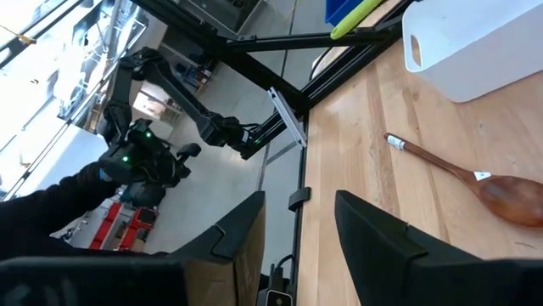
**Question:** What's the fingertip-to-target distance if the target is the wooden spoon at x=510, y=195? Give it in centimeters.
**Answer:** 23.5 cm

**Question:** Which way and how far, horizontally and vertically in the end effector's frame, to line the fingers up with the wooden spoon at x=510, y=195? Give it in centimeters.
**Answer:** 19.6 cm right and 6.0 cm down

